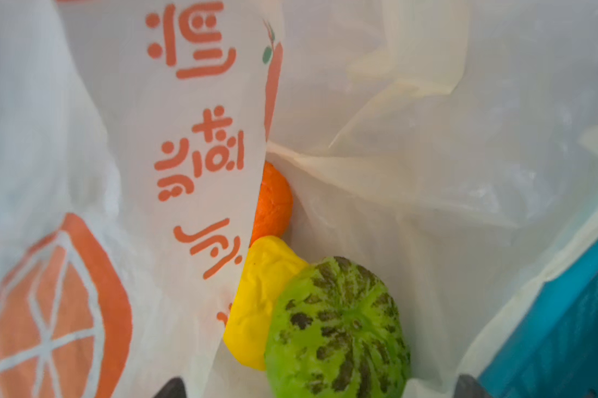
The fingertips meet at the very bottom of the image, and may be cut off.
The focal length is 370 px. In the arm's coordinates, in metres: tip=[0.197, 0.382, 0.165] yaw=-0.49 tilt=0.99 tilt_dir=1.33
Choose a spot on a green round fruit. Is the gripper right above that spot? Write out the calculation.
Green round fruit: at (337, 349)
Going straight down, the gripper lands at: (376, 393)
Gap right in the picture ≈ -0.014 m
Gap up in the picture ≈ 0.016 m
Picture right, in the arm's axes = (cos(yaw), sin(yaw)) = (cos(-0.49), sin(-0.49)) = (0.882, -0.471)
Picture up, in the arm's axes = (-sin(yaw), cos(yaw)) = (0.471, 0.882)
Move = gap right * picture right + gap up * picture up = -0.014 * (0.882, -0.471) + 0.016 * (0.471, 0.882) = (-0.005, 0.021) m
Target = tip + move = (0.197, 0.382) + (-0.005, 0.021) = (0.192, 0.403) m
Length of the move = sqrt((-0.005)^2 + 0.021^2) = 0.022 m
Lined up (within 0.02 m)? 0.022 >= 0.02, so no
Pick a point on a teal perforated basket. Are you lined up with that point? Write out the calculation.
Teal perforated basket: at (576, 359)
Going straight down, the gripper lands at: (376, 393)
Gap right in the picture ≈ 0.091 m
Gap up in the picture ≈ 0.014 m
Picture right, in the arm's axes = (cos(yaw), sin(yaw)) = (cos(-0.49), sin(-0.49)) = (0.882, -0.471)
Picture up, in the arm's axes = (-sin(yaw), cos(yaw)) = (0.471, 0.882)
Move = gap right * picture right + gap up * picture up = 0.091 * (0.882, -0.471) + 0.014 * (0.471, 0.882) = (0.087, -0.031) m
Target = tip + move = (0.197, 0.382) + (0.087, -0.031) = (0.284, 0.351) m
Length of the move = sqrt(0.087^2 + (-0.031)^2) = 0.092 m
Lined up (within 0.02 m)? 0.092 >= 0.02, so no
